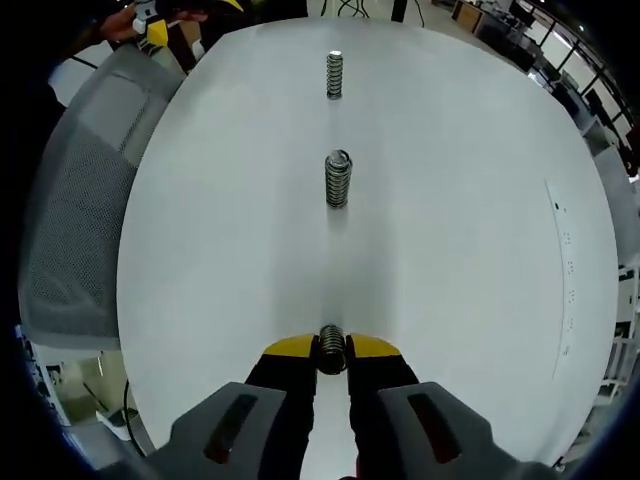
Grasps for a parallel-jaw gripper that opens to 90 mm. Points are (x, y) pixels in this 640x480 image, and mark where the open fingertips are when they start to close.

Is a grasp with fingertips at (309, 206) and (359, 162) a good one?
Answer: Yes

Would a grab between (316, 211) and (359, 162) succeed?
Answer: Yes

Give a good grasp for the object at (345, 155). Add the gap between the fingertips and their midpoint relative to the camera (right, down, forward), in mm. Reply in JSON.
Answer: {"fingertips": [[309, 183], [364, 187]], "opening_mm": 37, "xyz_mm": [5, -39, 137]}

